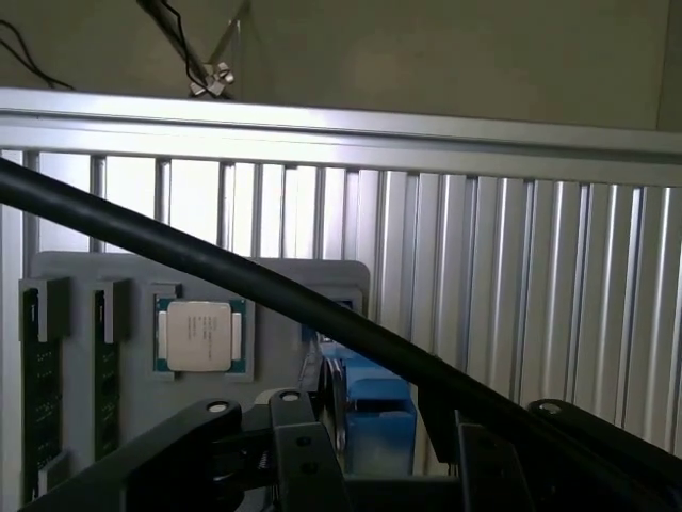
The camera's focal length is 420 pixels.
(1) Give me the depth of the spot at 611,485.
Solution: Approx. 7.7 cm
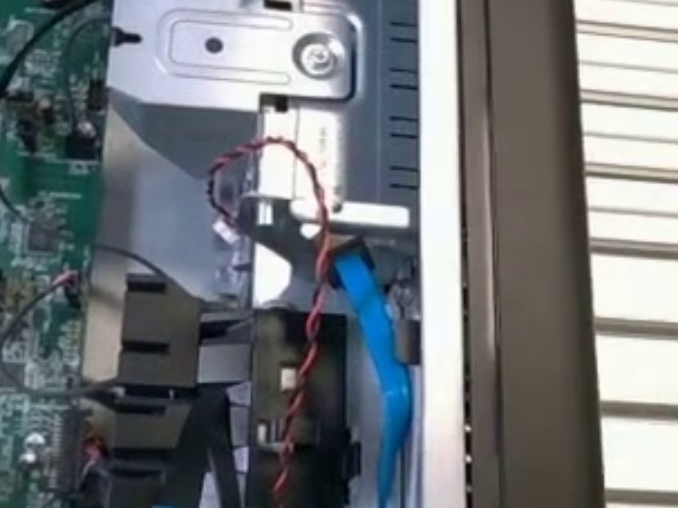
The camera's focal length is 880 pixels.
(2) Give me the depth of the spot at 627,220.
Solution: Approx. 44.9 cm
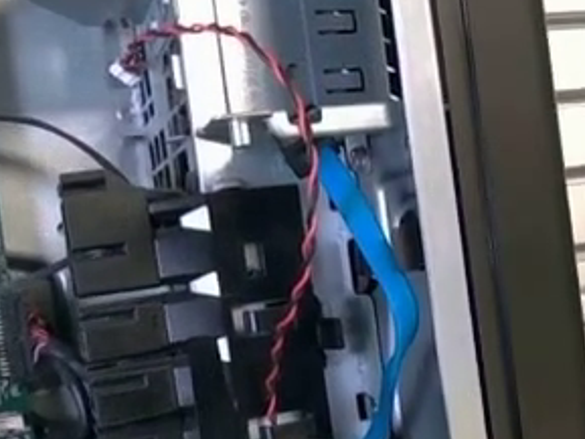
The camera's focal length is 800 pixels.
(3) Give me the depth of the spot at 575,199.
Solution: Approx. 42.6 cm
